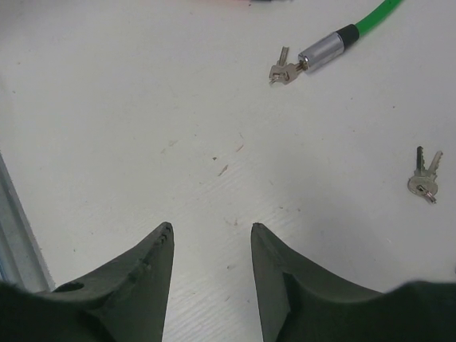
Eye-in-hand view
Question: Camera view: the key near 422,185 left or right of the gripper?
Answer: right

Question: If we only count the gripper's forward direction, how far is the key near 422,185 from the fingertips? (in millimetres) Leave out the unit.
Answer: 97

